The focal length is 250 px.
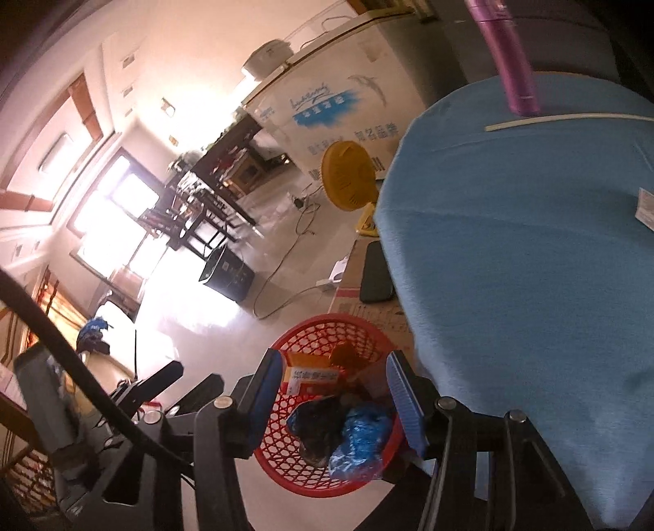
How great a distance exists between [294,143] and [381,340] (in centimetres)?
146.7

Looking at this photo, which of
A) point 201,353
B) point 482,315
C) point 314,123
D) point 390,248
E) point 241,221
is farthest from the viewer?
point 241,221

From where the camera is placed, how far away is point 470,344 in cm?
16.2

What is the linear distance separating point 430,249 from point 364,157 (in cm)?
96.2

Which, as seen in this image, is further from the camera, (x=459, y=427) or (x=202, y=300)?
(x=202, y=300)

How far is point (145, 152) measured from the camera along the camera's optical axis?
10.953 ft

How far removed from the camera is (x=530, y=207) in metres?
0.178

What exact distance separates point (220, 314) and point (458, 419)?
5.851 ft

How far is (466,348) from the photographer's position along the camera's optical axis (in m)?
0.163

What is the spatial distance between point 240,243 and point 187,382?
49.38 inches

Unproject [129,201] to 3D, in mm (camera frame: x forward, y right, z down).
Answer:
(3422, -3836, -1599)

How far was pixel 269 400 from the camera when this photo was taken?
93mm

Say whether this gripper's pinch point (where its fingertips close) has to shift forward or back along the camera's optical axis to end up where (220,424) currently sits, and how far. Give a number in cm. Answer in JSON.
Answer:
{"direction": "back", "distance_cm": 6.4}

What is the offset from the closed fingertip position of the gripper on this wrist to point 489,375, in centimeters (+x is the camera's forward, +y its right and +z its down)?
(1.3, 11.2, 2.8)

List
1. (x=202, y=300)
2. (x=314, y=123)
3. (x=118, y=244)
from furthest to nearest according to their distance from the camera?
(x=118, y=244) → (x=202, y=300) → (x=314, y=123)

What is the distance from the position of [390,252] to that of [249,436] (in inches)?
8.91

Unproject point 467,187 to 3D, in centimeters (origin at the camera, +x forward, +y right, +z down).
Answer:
(23.4, 15.5, -11.0)

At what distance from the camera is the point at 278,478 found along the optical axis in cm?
21.9

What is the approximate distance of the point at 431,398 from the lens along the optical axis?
7.9 cm

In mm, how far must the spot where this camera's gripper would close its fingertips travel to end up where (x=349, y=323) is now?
168

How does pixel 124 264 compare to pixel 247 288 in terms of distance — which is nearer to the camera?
pixel 247 288

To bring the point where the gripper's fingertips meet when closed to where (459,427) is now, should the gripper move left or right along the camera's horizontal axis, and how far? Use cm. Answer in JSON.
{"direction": "right", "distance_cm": 4.0}

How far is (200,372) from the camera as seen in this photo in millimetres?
1434

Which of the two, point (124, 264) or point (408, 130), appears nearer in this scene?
point (408, 130)

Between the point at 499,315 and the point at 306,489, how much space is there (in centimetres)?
25.0

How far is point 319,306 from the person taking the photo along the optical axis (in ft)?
3.733

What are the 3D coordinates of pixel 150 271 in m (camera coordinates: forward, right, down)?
(3.916, -3.477, -0.272)
